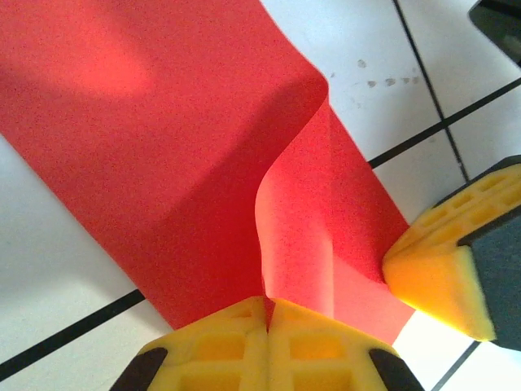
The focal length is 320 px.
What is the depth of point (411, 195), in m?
0.146
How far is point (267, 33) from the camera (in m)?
0.123
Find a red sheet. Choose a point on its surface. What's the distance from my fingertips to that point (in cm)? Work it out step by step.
Where the fingertips would meet: at (263, 314), depth ≈ 9.4 cm
Red sheet: at (155, 110), depth ≈ 10.2 cm
Ahead = object depth − fingertip depth = 10.2 − 9.4 = 0.8 cm
Right of the fingertips ≈ -3.5 cm
Down from the fingertips ≈ -6.2 cm
Straight-line distance = √(ahead² + right² + down²) = √(0.8² + (-3.5)² + (-6.2)²) = 7.2 cm
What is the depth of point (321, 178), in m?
0.125
